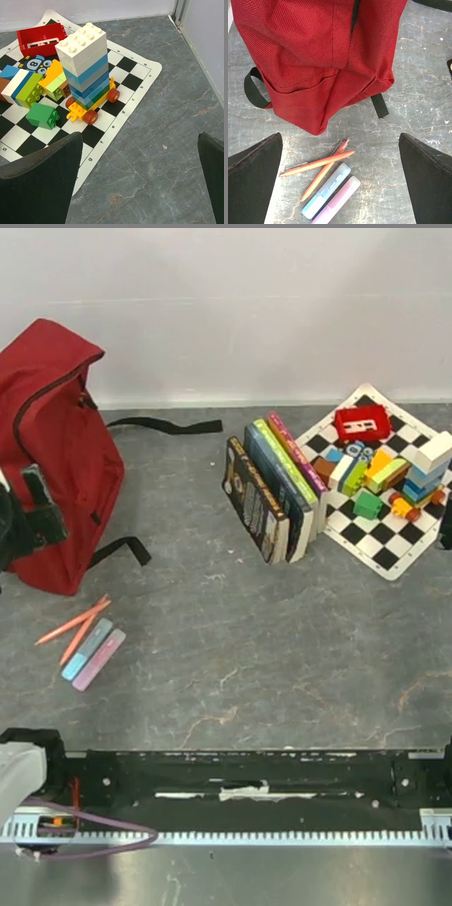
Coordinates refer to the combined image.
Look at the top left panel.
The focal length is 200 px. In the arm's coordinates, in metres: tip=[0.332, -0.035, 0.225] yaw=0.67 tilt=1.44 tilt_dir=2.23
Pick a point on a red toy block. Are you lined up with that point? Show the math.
Red toy block: pixel (41, 39)
Where the gripper would land if lowered vertically: (130, 190)
Error right in the picture ≈ -0.222 m
Error up in the picture ≈ 0.332 m
Picture right, in the arm's axes = (cos(yaw), sin(yaw)) = (cos(0.67), sin(0.67)) = (0.784, 0.621)
Picture up, in the arm's axes = (-sin(yaw), cos(yaw)) = (-0.621, 0.784)
Move = error right × picture right + error up × picture up = -0.222 × (0.784, 0.621) + 0.332 × (-0.621, 0.784) = (-0.380, 0.122) m
Goal = tip + move = (0.332, -0.035) + (-0.380, 0.122) = (-0.048, 0.087) m
Length of the move = √((-0.380)² + 0.122²) = 0.399 m
Lined up (within 0.02 m)? 0.399 ≥ 0.02, so no
